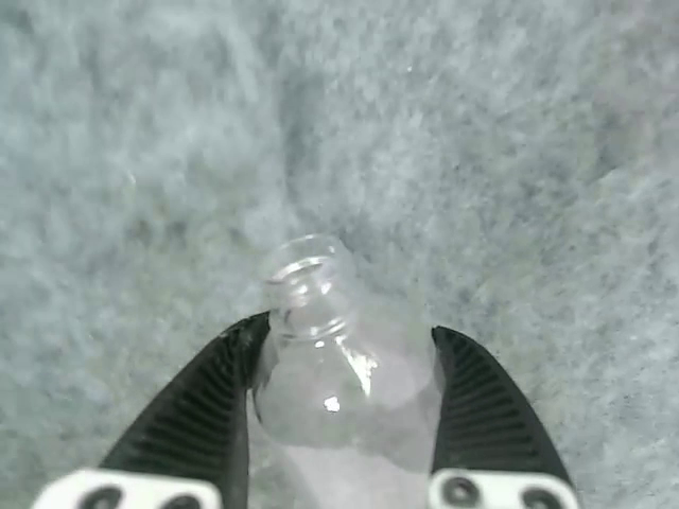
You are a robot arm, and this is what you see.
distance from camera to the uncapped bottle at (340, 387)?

Looking through the camera, the uncapped bottle at (340, 387) is about 12.4 cm away.

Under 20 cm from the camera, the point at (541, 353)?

yes

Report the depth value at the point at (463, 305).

The point at (463, 305) has a depth from the camera of 13.5 cm.

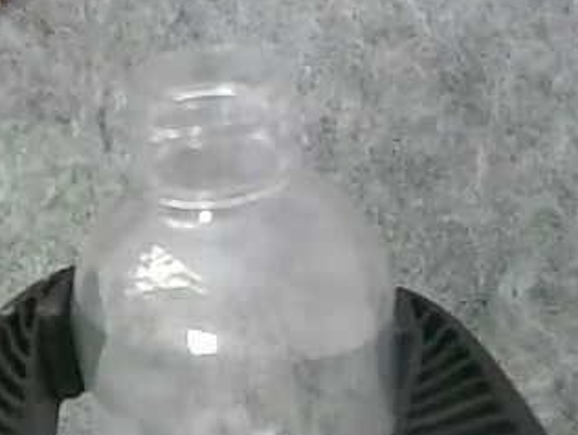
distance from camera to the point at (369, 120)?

Looking through the camera, the point at (369, 120) is about 21.0 cm away.

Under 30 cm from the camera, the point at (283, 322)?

yes

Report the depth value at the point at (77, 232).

The point at (77, 232) has a depth from the camera of 20.1 cm.

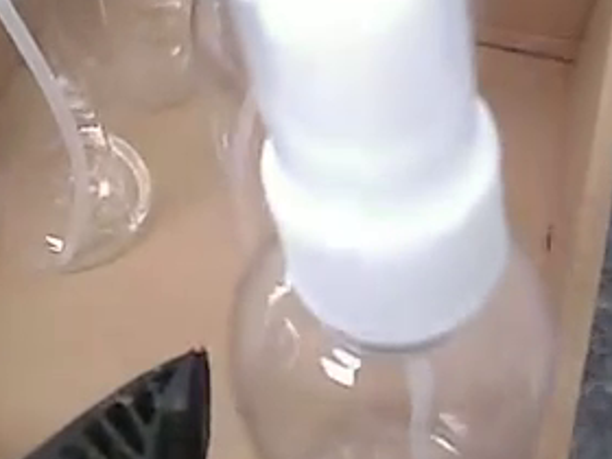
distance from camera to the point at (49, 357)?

Looking through the camera, the point at (49, 357) is about 25.9 cm away.

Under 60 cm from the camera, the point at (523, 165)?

yes

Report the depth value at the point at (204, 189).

The point at (204, 189) has a depth from the camera of 28.4 cm.

